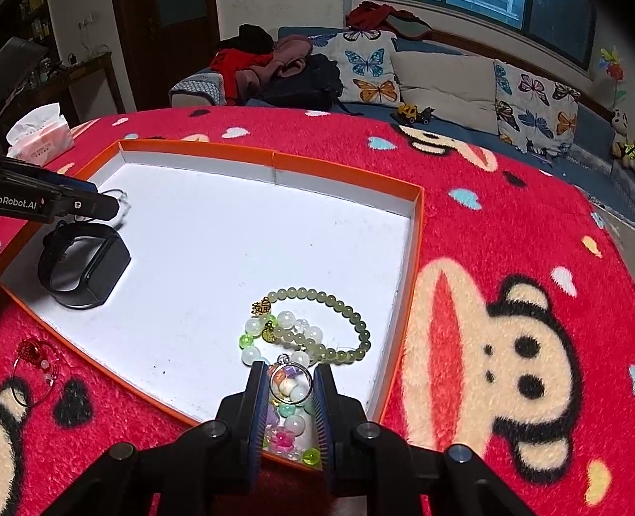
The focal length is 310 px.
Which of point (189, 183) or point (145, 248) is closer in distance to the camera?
point (145, 248)

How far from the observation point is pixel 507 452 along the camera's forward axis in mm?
113

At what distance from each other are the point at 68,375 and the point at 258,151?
0.696ft

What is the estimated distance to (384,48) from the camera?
1.297 metres

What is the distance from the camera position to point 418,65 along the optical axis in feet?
4.251

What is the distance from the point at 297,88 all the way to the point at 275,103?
4.85 inches

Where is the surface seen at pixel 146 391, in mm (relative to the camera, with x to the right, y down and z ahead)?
(-88, 68, 129)

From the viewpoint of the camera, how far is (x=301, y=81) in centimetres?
121.4

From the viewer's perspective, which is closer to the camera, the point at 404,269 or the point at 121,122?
the point at 404,269

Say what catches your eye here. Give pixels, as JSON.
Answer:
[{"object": "thin red-beaded wire bracelet", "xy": [35, 369]}, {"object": "black watch", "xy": [85, 264]}, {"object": "tissue pack", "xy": [39, 138]}, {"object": "colourful bead bracelet", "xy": [287, 435]}, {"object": "small silver ring", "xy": [306, 379]}, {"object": "orange-rimmed white tray", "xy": [410, 255]}]

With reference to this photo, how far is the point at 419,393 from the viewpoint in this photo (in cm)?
14.0

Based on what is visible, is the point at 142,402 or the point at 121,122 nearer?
the point at 142,402

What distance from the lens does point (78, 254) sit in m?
0.188

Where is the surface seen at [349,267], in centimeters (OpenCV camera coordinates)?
(2.0, 0.6, 19.0)

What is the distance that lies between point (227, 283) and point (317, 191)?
106 mm

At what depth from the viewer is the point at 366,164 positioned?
0.912 ft

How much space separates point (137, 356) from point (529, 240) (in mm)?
307

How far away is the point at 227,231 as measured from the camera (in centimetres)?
20.7
